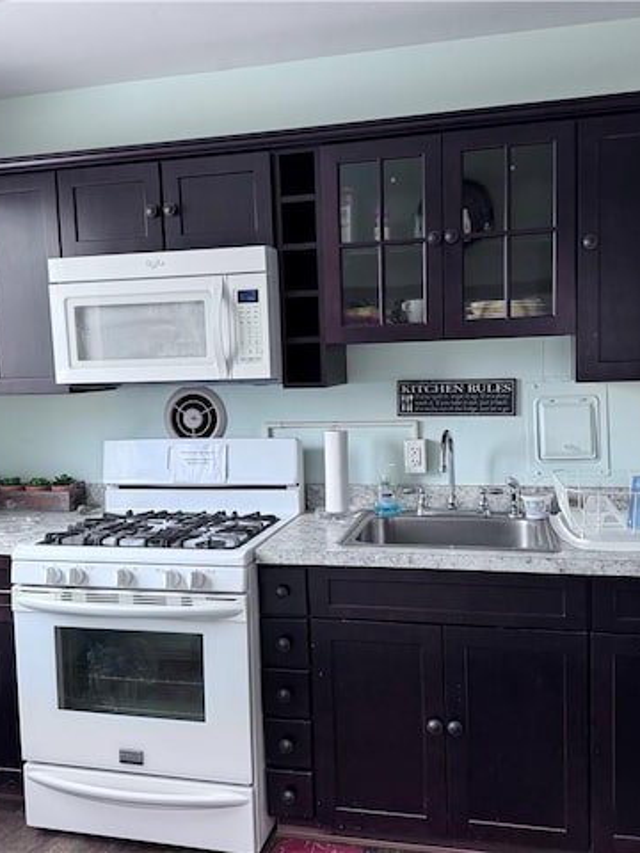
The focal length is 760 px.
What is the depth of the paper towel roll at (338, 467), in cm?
261.3
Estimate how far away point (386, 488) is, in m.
2.674
